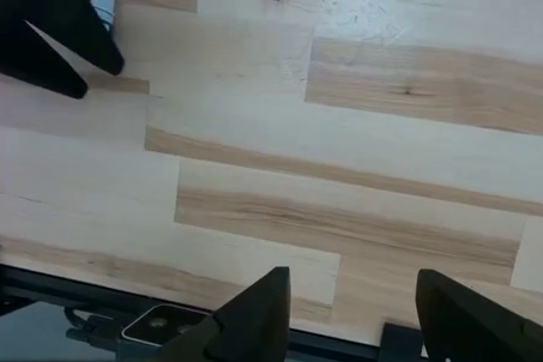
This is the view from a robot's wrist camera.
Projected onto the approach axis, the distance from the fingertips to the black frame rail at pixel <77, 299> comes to 14 cm.
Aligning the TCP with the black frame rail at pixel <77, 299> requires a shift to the left.
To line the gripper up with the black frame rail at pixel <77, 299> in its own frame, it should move 18 cm left and 9 cm down.
